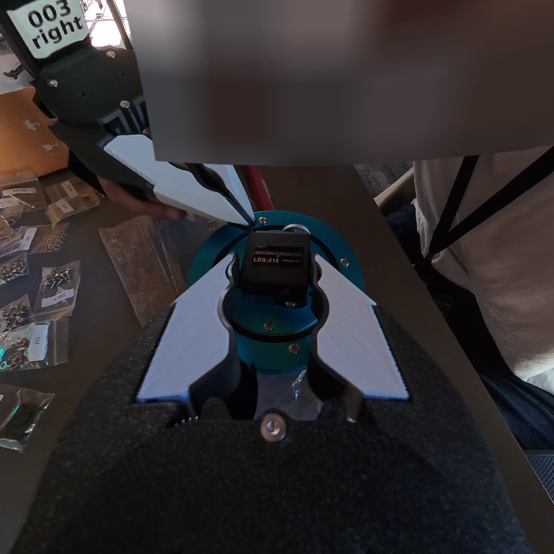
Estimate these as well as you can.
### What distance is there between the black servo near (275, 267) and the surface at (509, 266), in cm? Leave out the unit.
27.4

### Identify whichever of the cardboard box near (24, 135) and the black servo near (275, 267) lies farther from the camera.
cardboard box

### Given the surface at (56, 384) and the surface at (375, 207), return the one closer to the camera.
surface at (56, 384)

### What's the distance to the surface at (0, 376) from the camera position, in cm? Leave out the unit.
19.6

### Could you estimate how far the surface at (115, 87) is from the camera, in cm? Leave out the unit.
15.4

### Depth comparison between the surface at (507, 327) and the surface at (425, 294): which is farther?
surface at (507, 327)

